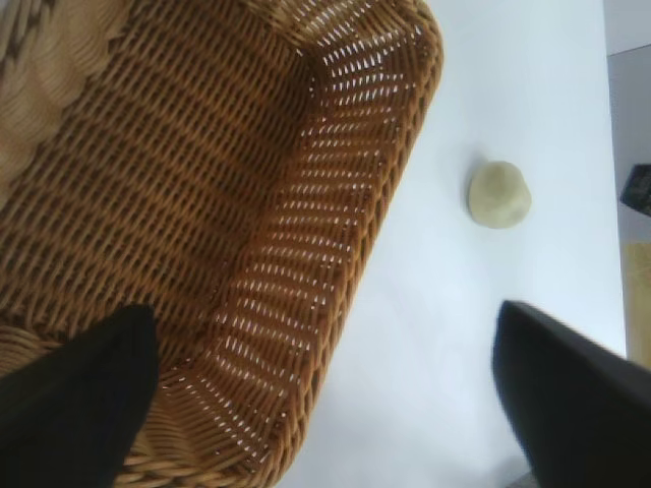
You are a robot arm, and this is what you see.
Which lies at the greater depth: the pastry at pixel (498, 194) or the spot at pixel (36, 378)? the pastry at pixel (498, 194)
Which lies at the greater depth: the spot at pixel (204, 365) or the spot at pixel (37, 217)? the spot at pixel (204, 365)
Which lies at the greater depth: the spot at pixel (427, 306) or the spot at pixel (298, 222)? the spot at pixel (427, 306)
does the spot at pixel (356, 273) exceed 60 cm in distance from the camera no
The spot at pixel (105, 98) — depth? No need to be exact. roughly 27 cm
So how far is the spot at pixel (356, 273) from the pastry at pixel (498, 194)? No need to be exact. roughly 24 cm
If you measured straight from the spot at pixel (298, 222) to the spot at pixel (36, 378) with a ruler, what would you get? No need to be exact. roughly 22 cm
Estimate the real-world distance between the spot at pixel (204, 365) and the spot at pixel (105, 98). No need to be exact. roughly 15 cm
